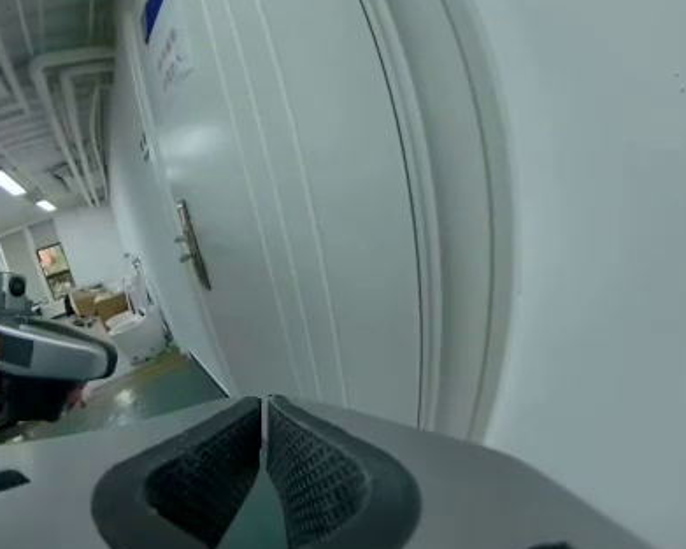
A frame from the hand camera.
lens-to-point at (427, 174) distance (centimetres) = 27
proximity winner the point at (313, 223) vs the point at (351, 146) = point at (351, 146)
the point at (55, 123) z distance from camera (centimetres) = 121
